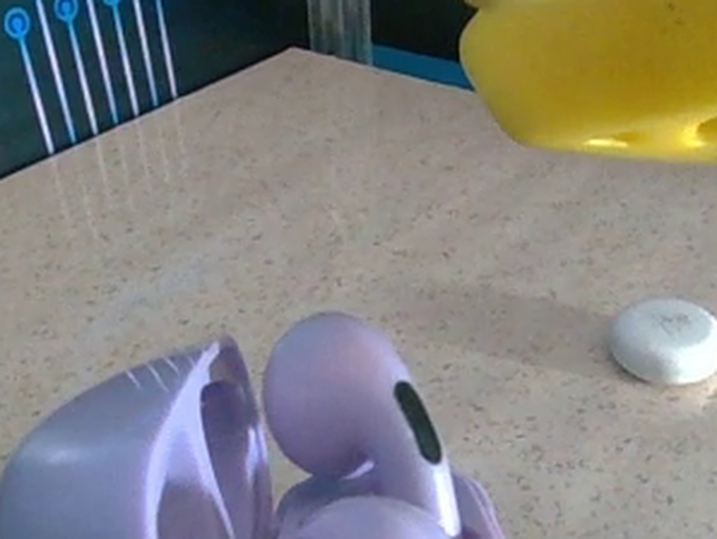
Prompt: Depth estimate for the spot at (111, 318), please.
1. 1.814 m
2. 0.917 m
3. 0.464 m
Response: 3

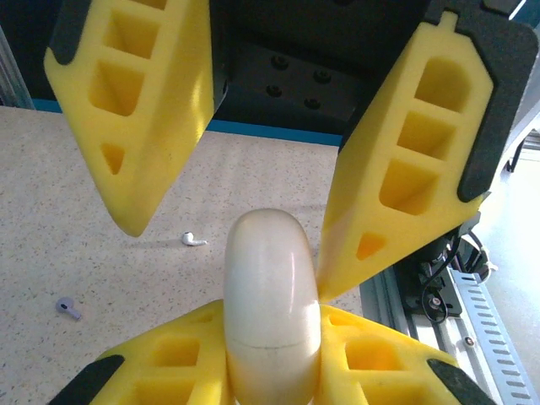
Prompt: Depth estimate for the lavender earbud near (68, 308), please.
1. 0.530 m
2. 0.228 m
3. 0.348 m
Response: 3

